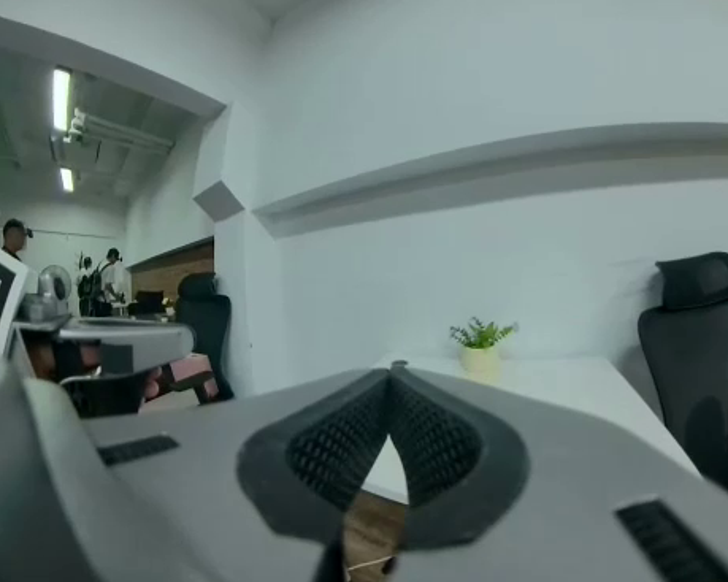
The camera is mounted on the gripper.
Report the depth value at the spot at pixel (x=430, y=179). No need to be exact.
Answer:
~33 inches
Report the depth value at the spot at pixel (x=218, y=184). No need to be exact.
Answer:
~43 inches
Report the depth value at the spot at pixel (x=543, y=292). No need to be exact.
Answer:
~27 inches
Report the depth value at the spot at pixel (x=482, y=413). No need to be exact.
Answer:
~3 inches
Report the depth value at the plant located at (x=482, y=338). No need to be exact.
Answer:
~29 inches
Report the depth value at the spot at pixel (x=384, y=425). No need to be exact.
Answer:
~4 inches
